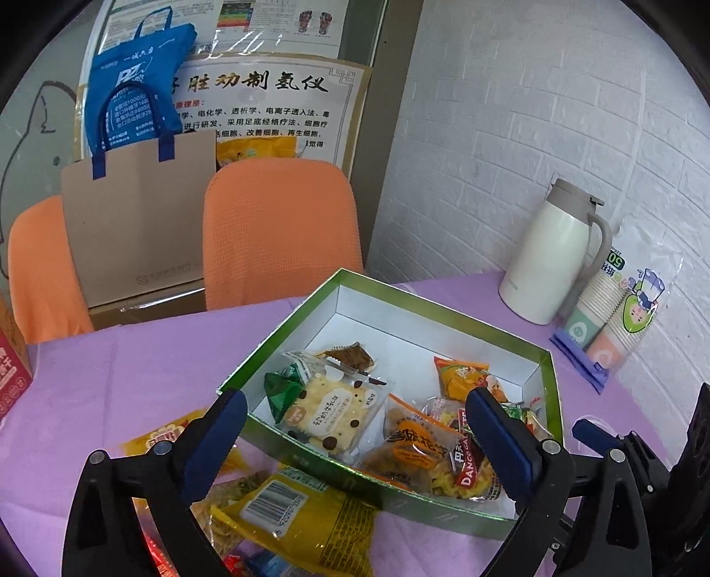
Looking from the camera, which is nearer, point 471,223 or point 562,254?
point 562,254

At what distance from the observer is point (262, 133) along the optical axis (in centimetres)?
67.2

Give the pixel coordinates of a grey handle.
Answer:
(605, 244)

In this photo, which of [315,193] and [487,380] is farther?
[315,193]

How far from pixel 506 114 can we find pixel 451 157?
21.9 centimetres

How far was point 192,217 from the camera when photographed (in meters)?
0.533

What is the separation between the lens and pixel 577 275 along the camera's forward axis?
0.356 meters

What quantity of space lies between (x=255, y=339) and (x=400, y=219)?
744mm

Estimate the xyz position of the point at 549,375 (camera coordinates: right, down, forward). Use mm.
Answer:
(214, 71, 244)

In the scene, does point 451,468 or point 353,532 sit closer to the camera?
point 353,532

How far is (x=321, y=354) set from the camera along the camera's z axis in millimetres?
280

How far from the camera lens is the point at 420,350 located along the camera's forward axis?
33.3 cm

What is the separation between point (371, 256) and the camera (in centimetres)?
112.7

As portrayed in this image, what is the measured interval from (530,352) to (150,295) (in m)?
0.790

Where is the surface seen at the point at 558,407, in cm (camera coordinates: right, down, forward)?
(19.6, 9.2, 20.1)

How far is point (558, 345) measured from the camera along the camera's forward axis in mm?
382

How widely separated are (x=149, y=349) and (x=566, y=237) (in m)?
0.608

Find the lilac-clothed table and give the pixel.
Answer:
[111,377]

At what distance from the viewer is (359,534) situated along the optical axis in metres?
0.116

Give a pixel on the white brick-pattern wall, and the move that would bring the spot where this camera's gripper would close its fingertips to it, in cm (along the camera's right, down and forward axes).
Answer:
(510, 133), offset (35.2, -44.2, 32.2)
